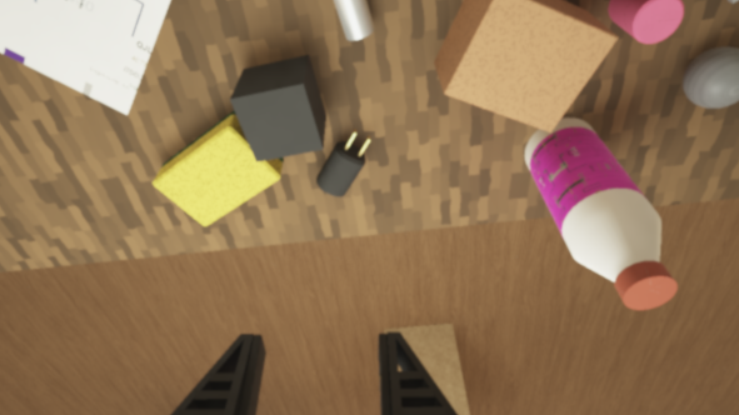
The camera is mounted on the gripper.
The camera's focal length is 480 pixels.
Give the depth of the ball at (719,78) relative to the camera. (in inches) Approx. 13.0 inches
L/R offset to the ball at (719,78) from the tips (inches)? Right 10.2 inches
How far in front of the tool tip does the cylinder sit along the approach axis, ignoring sideways offset (inches)? Approx. 9.6 inches
Tell me how far the end effector's fingertips are from the sponge at (215,173). (in inches) Approx. 12.0 inches
What side-to-side motion aligns the claw with the cylinder (inches)? Right 7.5 inches
